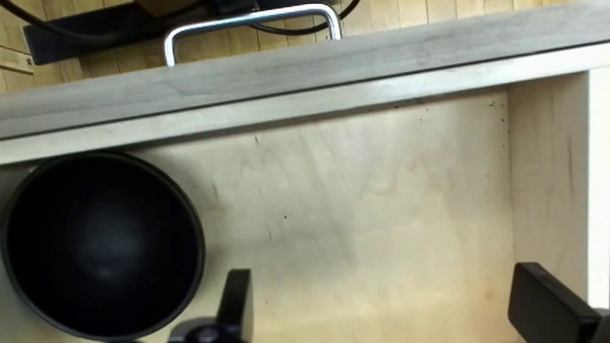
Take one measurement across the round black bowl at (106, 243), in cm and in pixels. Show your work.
Real size ≈ 12.1 cm
Opposite edges: (2, 252), (203, 240)
Apparent size = √((203 - 2)² + (252 - 240)²) = 201 px
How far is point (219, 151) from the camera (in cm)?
34.3
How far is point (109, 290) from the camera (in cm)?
33.9
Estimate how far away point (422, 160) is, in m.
0.349
